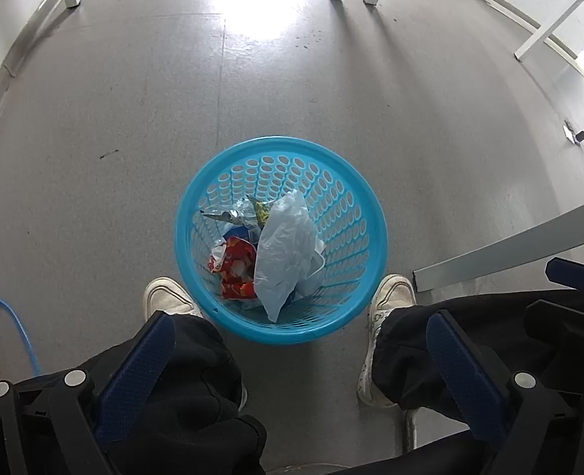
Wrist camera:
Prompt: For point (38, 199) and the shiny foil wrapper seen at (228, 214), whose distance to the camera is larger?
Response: Point (38, 199) sits farther back.

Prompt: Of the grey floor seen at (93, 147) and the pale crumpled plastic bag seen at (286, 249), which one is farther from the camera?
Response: I'd go with the grey floor.

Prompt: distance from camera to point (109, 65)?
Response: 24.9in, roughly.

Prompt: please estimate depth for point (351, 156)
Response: Approximately 27.5in.

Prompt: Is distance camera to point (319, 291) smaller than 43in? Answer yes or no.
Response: yes

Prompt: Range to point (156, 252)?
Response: Depth: 21.6in.

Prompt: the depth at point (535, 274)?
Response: It's 29.3in away.

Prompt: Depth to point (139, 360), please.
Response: The camera is 3.2in from point (139, 360).

